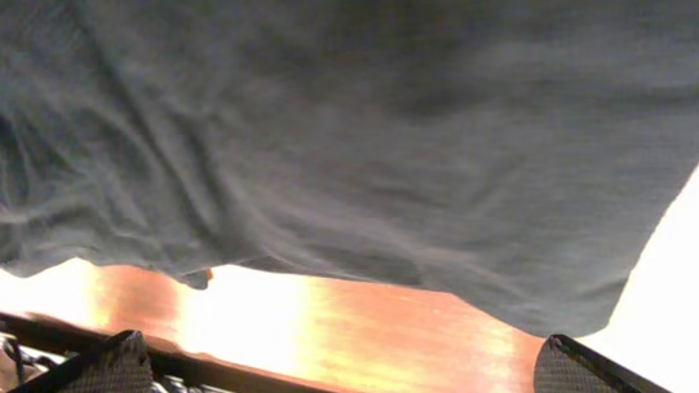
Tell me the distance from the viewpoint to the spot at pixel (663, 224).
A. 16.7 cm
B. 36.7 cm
A

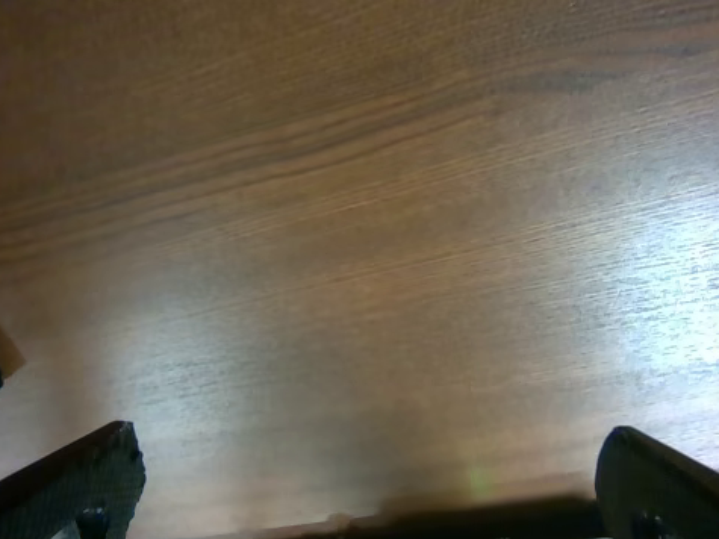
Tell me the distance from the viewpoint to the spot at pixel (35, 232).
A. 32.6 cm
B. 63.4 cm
A

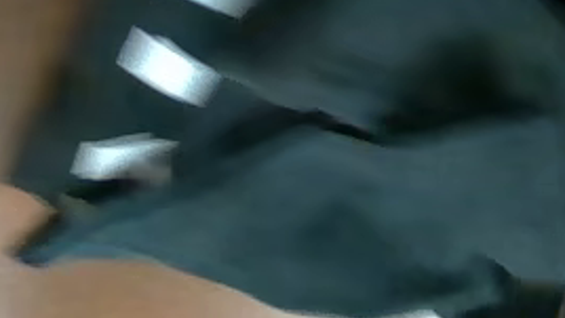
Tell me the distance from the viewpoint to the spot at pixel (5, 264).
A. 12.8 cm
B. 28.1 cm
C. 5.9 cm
B

